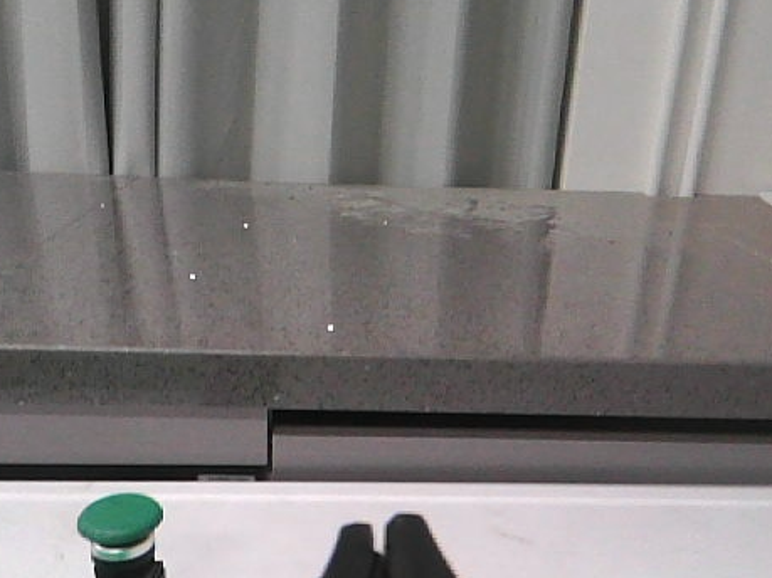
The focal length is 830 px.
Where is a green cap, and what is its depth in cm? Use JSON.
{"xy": [118, 520], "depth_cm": 39.3}
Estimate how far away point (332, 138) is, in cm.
109.1
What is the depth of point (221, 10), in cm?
105.1
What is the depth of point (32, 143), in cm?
108.3
